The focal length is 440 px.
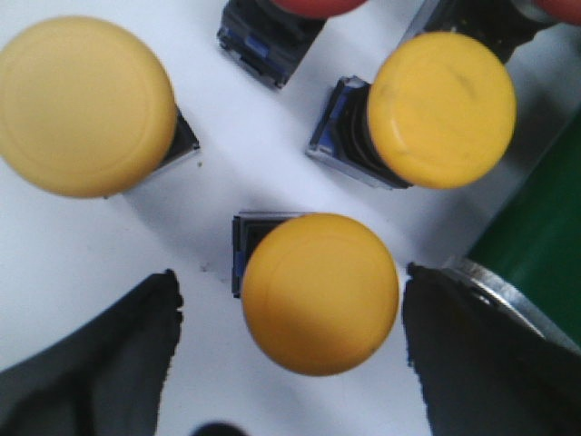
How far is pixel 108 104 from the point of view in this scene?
95 mm

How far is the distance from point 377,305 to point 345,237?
18mm

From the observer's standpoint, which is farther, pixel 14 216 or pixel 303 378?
pixel 303 378

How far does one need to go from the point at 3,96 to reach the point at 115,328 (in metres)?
0.052

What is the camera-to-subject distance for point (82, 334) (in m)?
0.084

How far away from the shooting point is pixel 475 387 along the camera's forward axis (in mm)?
84

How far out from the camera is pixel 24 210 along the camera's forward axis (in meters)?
0.162

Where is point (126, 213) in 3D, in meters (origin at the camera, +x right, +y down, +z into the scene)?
(-0.062, 0.006, 0.168)

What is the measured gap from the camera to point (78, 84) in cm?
9.4

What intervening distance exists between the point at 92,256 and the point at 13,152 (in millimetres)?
82

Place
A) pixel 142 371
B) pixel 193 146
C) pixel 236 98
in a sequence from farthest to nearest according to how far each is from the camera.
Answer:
1. pixel 236 98
2. pixel 193 146
3. pixel 142 371

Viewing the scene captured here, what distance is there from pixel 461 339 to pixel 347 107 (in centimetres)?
8.3

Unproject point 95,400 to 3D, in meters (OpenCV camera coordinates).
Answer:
(-0.031, 0.033, 0.072)

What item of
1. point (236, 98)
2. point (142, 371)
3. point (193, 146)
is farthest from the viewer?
point (236, 98)

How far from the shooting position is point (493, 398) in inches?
3.04

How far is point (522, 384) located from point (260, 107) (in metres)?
0.133

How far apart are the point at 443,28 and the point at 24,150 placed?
13.0cm

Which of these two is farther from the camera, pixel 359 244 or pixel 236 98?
pixel 236 98

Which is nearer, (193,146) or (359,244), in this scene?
(359,244)

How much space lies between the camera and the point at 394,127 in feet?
0.352

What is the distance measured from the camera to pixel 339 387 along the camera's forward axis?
184 millimetres

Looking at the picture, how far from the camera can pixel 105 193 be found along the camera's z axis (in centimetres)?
9.8

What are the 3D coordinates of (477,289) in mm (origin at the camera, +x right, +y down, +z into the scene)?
(51, 25, 122)
